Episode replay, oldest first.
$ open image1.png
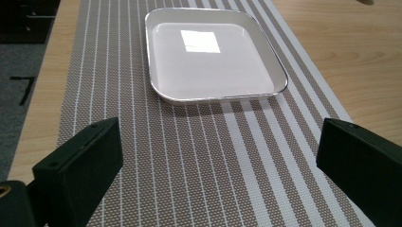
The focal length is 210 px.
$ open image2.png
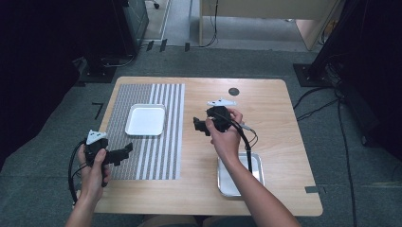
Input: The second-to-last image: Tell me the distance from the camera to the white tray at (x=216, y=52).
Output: 26.1 centimetres
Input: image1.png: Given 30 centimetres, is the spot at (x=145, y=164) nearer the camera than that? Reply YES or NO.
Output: YES
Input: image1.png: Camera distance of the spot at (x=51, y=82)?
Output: 20.2 centimetres
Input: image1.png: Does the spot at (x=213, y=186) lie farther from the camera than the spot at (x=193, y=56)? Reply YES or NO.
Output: NO
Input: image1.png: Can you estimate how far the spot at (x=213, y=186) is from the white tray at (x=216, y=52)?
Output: 16.5 centimetres
